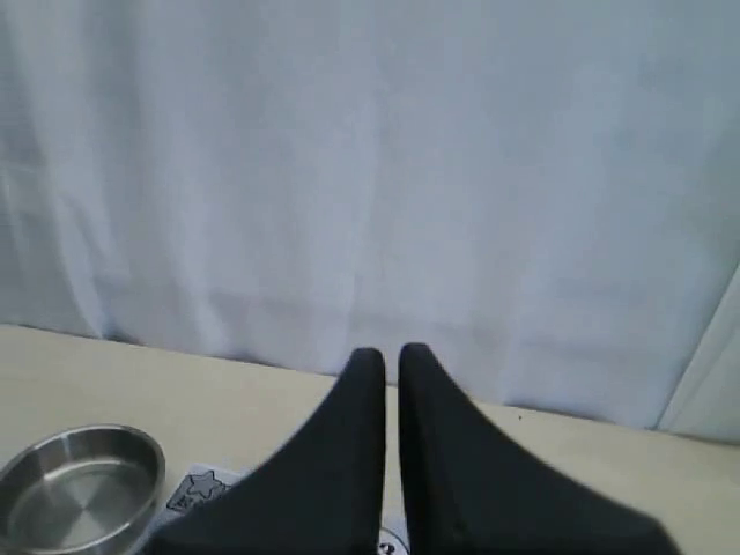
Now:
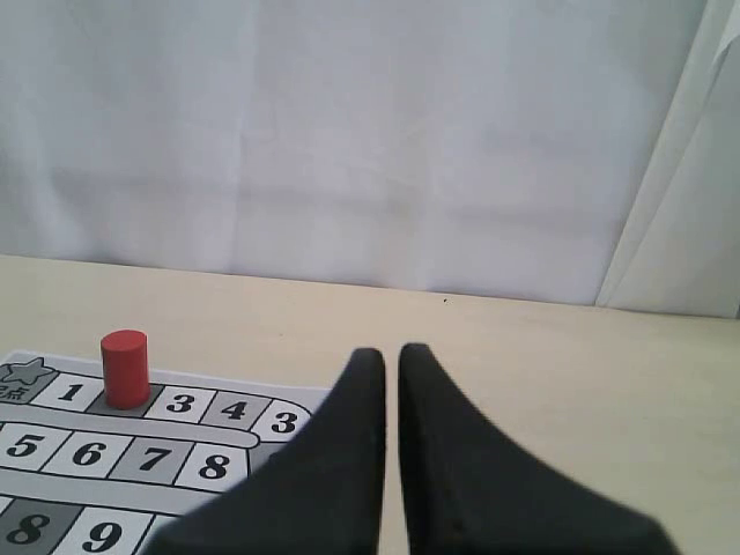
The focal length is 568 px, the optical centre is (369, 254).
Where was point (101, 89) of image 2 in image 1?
[249, 240]
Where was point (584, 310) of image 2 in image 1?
[647, 430]
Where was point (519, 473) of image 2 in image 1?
on the gripper
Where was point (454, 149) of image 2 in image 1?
[533, 296]
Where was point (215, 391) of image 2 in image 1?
hidden
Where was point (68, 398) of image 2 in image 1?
hidden
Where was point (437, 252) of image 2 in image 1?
[515, 372]
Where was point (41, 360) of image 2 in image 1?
[212, 473]
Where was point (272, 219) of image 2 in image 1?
[376, 337]
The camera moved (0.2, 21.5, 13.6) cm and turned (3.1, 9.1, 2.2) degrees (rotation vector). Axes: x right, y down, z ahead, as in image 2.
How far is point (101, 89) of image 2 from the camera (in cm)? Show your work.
In image 1: (249, 240)
Lens distortion: small
With the camera's turn undone = (249, 240) rotated by (-3.1, -9.1, -2.2) degrees = (151, 277)
Parallax in y = 277 − 89 = 188 px
Pixels from centre = 277 − 254 = 23 px
Depth = (focal length × move down − pixels from centre × move ahead) / parallax = (568 × 21.5 − 23 × 13.6) / 188 = (12212 − 312.8) / 188 = 11899.2 / 188 = 63.3 cm
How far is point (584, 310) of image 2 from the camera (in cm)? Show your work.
In image 1: (647, 430)
Lens distortion: small
With the camera's turn undone = (647, 430) rotated by (-3.1, -9.1, -2.2) degrees = (553, 443)
Parallax in y = 443 − 310 = 133 px
Pixels from centre = 443 − 254 = 189 px
Depth = (focal length × move down − pixels from centre × move ahead) / parallax = (568 × 21.5 − 189 × 13.6) / 133 = (12212 − 2570.4) / 133 = 9641.6 / 133 = 72.5 cm
